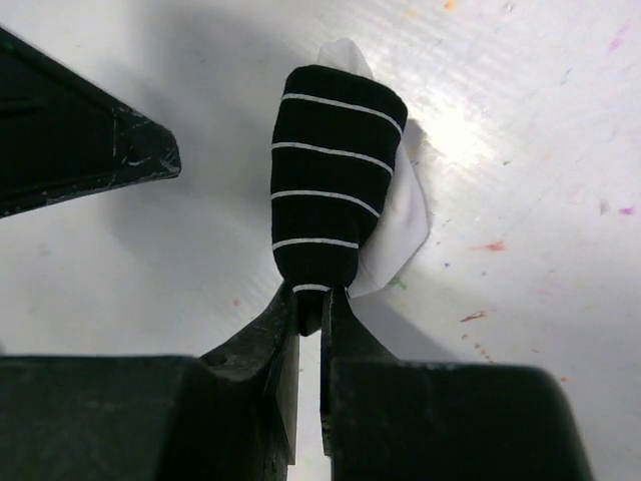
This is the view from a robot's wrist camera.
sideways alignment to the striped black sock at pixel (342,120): 9 mm to the right
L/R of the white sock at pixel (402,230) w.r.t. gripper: right
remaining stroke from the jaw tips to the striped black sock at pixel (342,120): 31 mm
